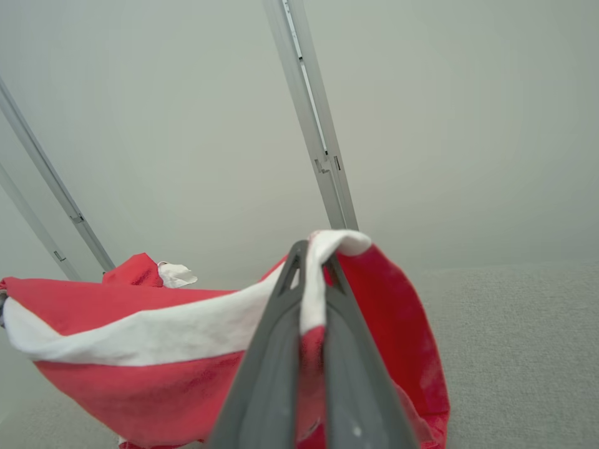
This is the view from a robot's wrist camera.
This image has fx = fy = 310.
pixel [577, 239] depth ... 0.619 metres.
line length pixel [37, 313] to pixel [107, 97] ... 0.886 metres.
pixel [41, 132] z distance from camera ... 1.041 metres.
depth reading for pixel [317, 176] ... 0.765 metres.
